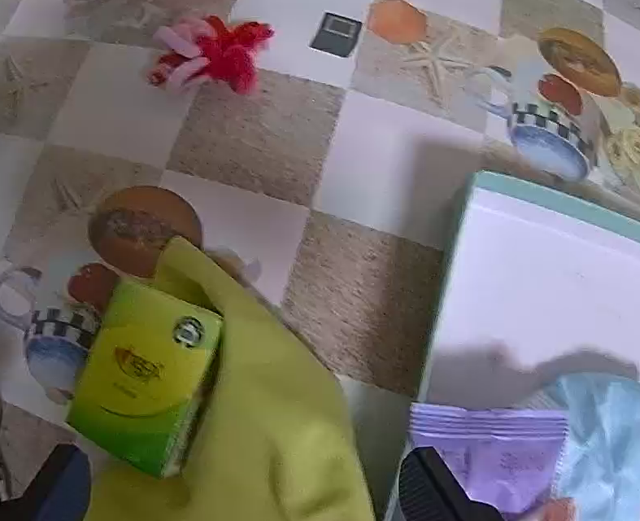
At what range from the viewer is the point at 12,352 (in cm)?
19.2

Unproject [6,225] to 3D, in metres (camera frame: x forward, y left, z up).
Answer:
(0.204, 0.148, 0.020)

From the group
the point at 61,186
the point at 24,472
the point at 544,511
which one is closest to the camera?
the point at 544,511

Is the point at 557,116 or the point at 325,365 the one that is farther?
the point at 557,116

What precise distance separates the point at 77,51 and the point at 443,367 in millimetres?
236

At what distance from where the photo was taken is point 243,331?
0.169 metres

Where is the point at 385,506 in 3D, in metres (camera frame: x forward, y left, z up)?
(0.187, -0.030, -0.100)

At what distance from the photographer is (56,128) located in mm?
216

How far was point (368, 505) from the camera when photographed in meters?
0.156

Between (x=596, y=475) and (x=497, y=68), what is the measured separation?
0.629 ft

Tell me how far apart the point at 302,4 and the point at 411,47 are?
2.30 inches

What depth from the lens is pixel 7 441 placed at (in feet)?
0.602

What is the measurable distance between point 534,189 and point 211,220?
13.4 centimetres

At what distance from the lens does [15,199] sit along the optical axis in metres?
0.207

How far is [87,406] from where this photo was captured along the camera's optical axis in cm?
16.6

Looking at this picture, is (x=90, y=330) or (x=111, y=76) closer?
(x=90, y=330)

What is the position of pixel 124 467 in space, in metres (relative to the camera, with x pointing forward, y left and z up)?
(0.179, 0.078, -0.084)

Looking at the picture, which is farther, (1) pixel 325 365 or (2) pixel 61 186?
(2) pixel 61 186

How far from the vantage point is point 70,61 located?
224 mm

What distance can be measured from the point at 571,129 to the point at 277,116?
0.147 metres

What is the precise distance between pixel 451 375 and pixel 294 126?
126mm

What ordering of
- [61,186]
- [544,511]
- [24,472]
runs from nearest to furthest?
[544,511], [24,472], [61,186]

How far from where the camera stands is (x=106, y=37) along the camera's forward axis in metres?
0.227
